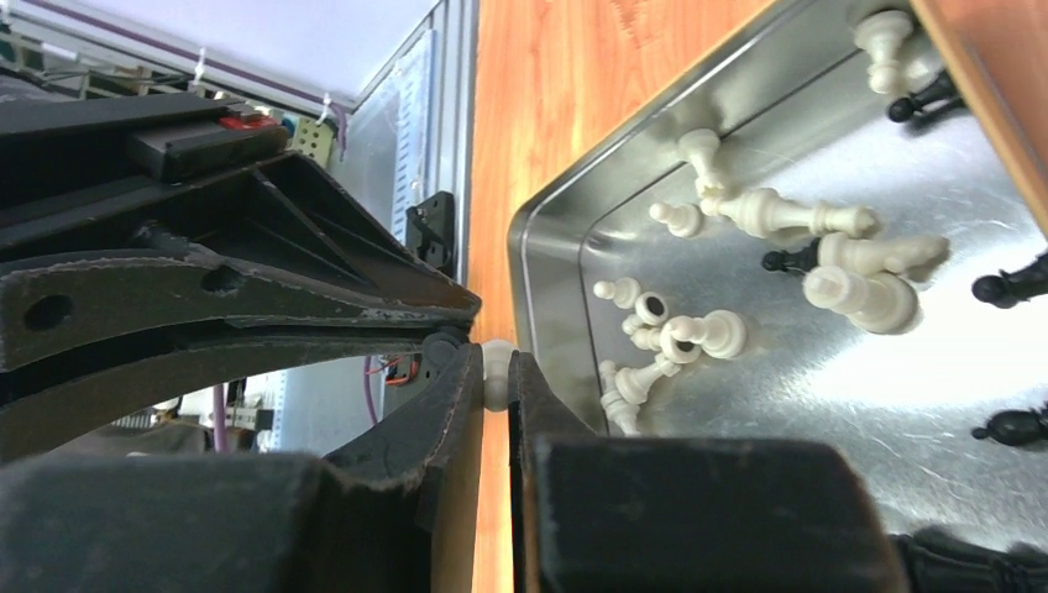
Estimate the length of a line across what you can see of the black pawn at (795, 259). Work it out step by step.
Physical span: about 2.0 cm
Opposite edges: (764, 269), (817, 253)
Span in pixels = sqrt((817 - 764)^2 + (269 - 253)^2) = 55 px
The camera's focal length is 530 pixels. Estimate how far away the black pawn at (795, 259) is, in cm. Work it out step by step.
Depth = focal length * physical span / span in pixels = 530 * 2.0 / 55 = 19.3 cm
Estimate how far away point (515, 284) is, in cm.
25.9
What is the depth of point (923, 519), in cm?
16.1
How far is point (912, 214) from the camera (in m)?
0.176
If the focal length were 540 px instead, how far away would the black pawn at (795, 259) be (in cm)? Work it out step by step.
Depth = focal length * physical span / span in pixels = 540 * 2.0 / 55 = 19.6 cm
